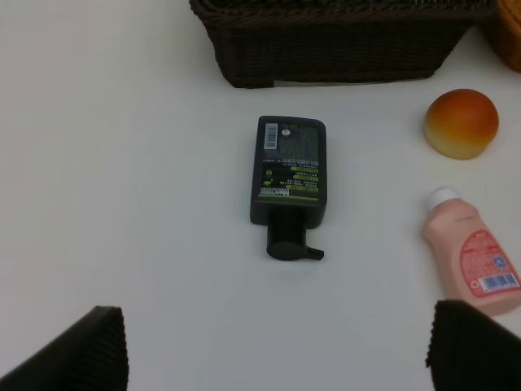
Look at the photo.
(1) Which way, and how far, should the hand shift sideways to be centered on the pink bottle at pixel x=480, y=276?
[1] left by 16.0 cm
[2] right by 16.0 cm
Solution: [2]
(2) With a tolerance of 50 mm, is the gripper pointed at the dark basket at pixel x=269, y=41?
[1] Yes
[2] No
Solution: [1]
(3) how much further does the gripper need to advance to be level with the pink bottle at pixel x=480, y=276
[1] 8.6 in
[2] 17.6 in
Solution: [1]
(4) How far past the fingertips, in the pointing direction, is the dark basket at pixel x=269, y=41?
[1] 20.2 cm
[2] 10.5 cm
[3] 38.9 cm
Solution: [3]
